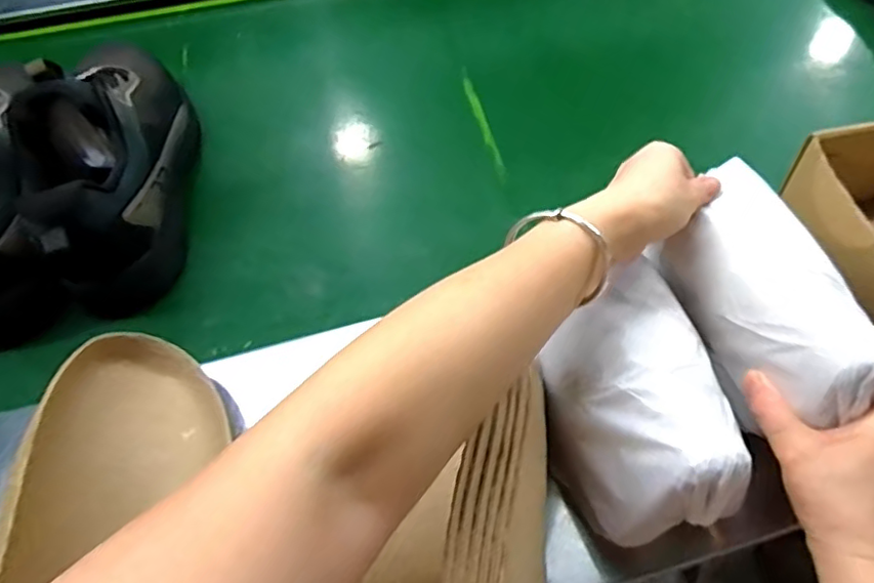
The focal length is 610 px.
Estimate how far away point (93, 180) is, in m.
0.532
